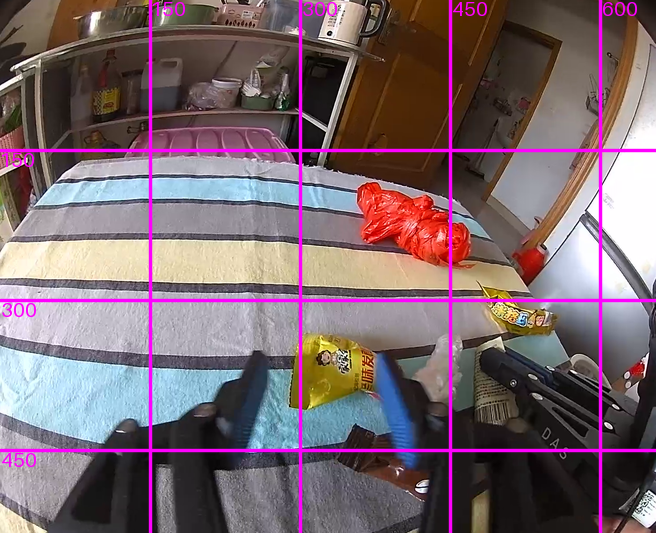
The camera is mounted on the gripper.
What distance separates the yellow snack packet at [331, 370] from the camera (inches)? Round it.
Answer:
5 inches.
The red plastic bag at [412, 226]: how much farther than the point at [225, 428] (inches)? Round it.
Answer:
The gap is 6 inches.
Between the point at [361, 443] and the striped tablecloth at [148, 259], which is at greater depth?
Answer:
The striped tablecloth at [148, 259], it's more distant.
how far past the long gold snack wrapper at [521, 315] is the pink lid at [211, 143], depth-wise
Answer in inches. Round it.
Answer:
My estimate is 22 inches.
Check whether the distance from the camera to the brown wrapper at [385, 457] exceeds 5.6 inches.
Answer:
no
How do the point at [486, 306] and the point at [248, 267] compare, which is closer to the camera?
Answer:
The point at [248, 267] sits closer.
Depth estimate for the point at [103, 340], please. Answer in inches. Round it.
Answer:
Somewhere near 4 inches.
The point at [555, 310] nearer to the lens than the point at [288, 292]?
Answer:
no
